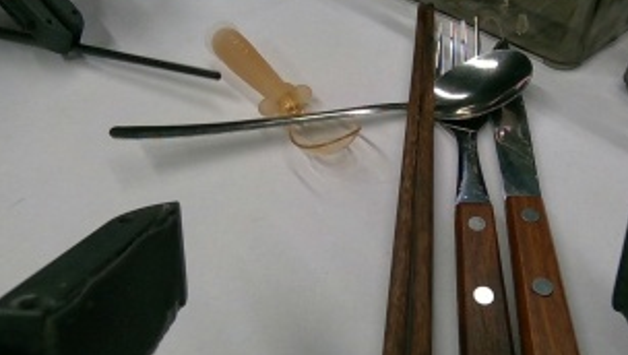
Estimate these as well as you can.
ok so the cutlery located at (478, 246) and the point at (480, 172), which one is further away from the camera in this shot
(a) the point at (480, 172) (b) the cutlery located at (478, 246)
(a)
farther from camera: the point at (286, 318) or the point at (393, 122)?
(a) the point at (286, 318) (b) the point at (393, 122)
(b)
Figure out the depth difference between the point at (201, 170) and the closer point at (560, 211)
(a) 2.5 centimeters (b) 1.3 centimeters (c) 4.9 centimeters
(c)
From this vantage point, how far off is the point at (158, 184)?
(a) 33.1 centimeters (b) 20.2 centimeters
(b)
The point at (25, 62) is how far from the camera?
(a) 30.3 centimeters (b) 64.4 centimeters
(a)
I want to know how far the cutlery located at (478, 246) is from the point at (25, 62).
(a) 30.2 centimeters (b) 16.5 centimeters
(a)
